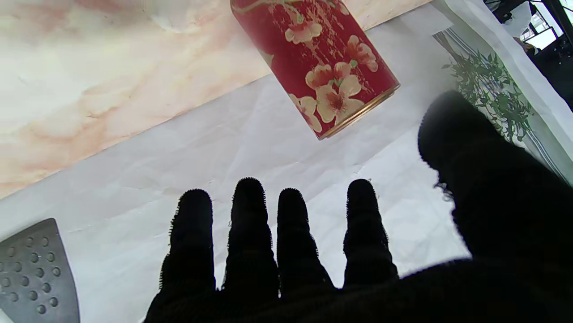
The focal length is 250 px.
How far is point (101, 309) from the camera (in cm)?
28.4
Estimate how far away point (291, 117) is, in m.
0.449
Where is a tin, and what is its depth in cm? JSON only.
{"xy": [322, 67], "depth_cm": 21.0}
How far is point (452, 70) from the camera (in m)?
0.576
